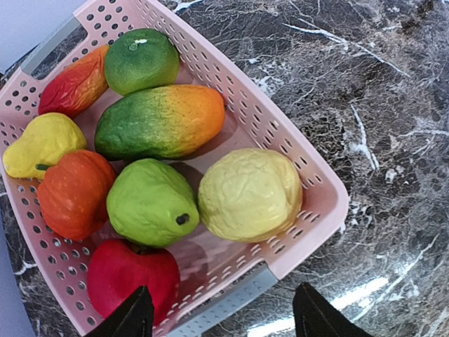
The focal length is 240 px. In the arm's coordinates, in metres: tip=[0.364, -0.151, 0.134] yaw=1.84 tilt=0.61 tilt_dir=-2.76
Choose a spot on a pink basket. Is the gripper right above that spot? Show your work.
Pink basket: pixel (212, 262)
Spot straight below the gripper: (233, 255)
Error right in the image ≈ -0.019 m
Error up in the image ≈ -0.008 m
Image right, in the arm's axes = (cos(yaw), sin(yaw)) = (cos(1.84), sin(1.84)) = (-0.266, 0.964)
Image up, in the arm's axes = (-sin(yaw), cos(yaw)) = (-0.964, -0.266)
Move = error right × image right + error up × image up = -0.019 × (-0.266, 0.964) + (-0.008) × (-0.964, -0.266) = (0.013, -0.016) m
Target = tip + move = (0.364, -0.151) + (0.013, -0.016) = (0.377, -0.167) m
Length of the move = √(0.013² + (-0.016)²) = 0.021 m
Lined up (within 0.02 m)? 0.021 ≥ 0.02, so no
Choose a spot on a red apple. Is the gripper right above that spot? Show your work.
Red apple: pixel (121, 268)
Spot straight below the gripper: (233, 255)
Error right in the image ≈ -0.074 m
Error up in the image ≈ -0.002 m
Image right, in the arm's axes = (cos(yaw), sin(yaw)) = (cos(1.84), sin(1.84)) = (-0.266, 0.964)
Image up, in the arm's axes = (-sin(yaw), cos(yaw)) = (-0.964, -0.266)
Move = error right × image right + error up × image up = -0.074 × (-0.266, 0.964) + (-0.002) × (-0.964, -0.266) = (0.022, -0.071) m
Target = tip + move = (0.364, -0.151) + (0.022, -0.071) = (0.386, -0.222) m
Length of the move = √(0.022² + (-0.071)²) = 0.074 m
Lined up (within 0.02 m)? 0.074 ≥ 0.02, so no
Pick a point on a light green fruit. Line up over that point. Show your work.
Light green fruit: pixel (151, 207)
Spot straight below the gripper: (233, 255)
Error right in the image ≈ -0.046 m
Error up in the image ≈ 0.040 m
Image right, in the arm's axes = (cos(yaw), sin(yaw)) = (cos(1.84), sin(1.84)) = (-0.266, 0.964)
Image up, in the arm's axes = (-sin(yaw), cos(yaw)) = (-0.964, -0.266)
Move = error right × image right + error up × image up = -0.046 × (-0.266, 0.964) + 0.040 × (-0.964, -0.266) = (-0.026, -0.055) m
Target = tip + move = (0.364, -0.151) + (-0.026, -0.055) = (0.338, -0.206) m
Length of the move = √((-0.026)² + (-0.055)²) = 0.061 m
Already lined up (within 0.02 m)? 0.061 ≥ 0.02, so no
